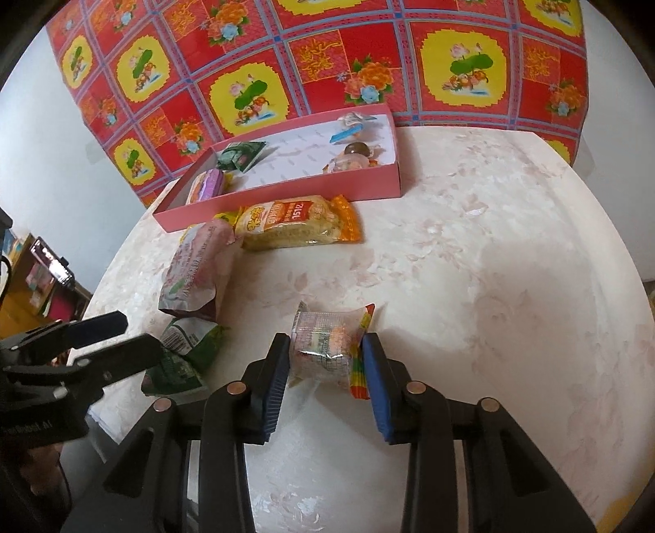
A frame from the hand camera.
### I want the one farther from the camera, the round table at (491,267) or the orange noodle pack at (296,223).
the orange noodle pack

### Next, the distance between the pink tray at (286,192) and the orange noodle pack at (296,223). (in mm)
42 millimeters

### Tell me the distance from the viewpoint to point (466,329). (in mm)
121 millimeters

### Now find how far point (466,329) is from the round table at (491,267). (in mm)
48 millimeters

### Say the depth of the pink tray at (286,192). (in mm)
200 millimeters

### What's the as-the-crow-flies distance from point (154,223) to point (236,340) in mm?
277 millimeters

